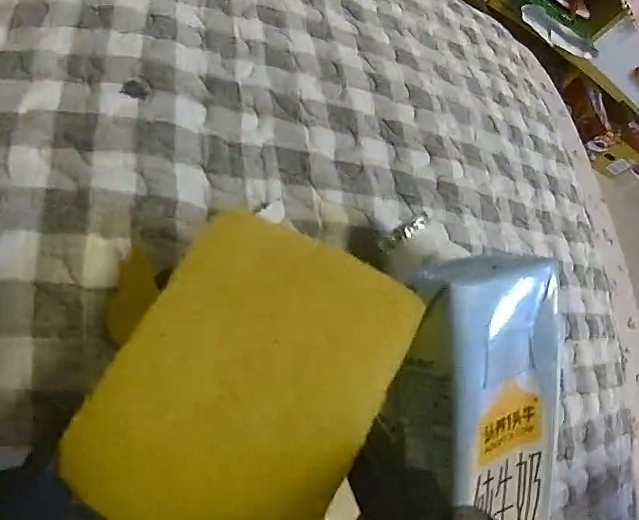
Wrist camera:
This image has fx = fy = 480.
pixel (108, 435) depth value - 9cm.
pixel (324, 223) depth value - 19cm.
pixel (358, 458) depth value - 10cm.
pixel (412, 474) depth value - 9cm.
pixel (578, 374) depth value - 25cm.
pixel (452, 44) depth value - 32cm.
